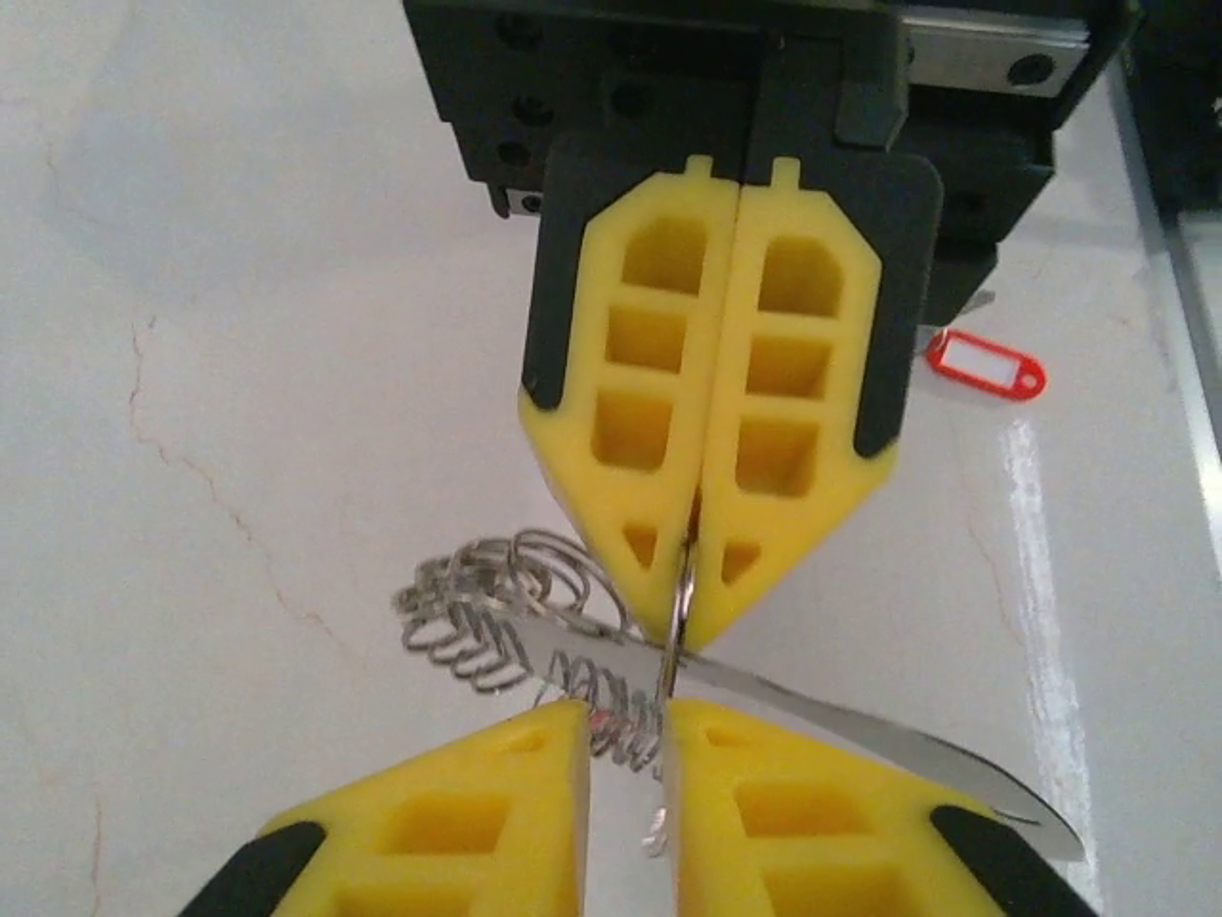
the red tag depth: 314mm
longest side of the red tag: 50mm
